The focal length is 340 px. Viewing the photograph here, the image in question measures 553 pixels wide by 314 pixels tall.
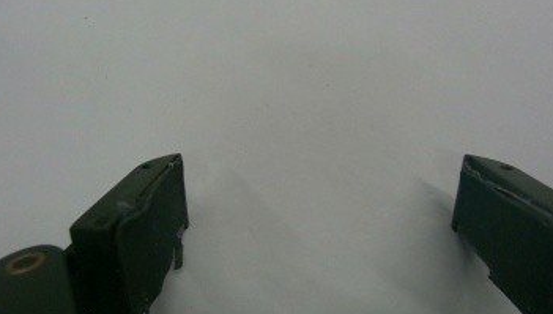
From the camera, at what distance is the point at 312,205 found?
109mm

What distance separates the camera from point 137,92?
0.429 ft

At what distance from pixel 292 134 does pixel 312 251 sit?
41 millimetres

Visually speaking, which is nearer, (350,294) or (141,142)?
(350,294)

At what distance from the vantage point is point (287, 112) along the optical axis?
12.4 cm

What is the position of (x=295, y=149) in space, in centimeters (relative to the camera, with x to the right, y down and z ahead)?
(0.7, -0.3, 11.8)

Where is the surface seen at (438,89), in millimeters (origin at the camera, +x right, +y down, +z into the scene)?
(62, -26, 127)

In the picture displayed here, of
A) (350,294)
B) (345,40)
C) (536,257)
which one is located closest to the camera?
(536,257)

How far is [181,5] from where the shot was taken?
15.1 centimetres

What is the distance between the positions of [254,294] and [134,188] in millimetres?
47

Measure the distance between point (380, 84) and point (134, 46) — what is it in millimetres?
100

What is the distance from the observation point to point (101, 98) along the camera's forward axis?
0.427 feet

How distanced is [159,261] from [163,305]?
0.029 meters

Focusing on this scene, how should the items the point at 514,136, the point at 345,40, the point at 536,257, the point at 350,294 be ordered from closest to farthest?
the point at 536,257 < the point at 350,294 < the point at 514,136 < the point at 345,40

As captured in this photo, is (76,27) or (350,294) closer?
(350,294)

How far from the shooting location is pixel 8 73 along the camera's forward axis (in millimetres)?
137

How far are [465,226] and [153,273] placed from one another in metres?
0.078

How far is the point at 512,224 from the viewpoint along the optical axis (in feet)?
0.218

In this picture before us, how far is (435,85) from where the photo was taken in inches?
5.02

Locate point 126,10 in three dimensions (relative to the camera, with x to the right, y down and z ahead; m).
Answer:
(-0.065, -0.064, 0.151)

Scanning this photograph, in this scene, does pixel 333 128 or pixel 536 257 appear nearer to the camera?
pixel 536 257

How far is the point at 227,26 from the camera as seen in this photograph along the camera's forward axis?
0.475 ft

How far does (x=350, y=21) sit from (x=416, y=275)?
104 millimetres
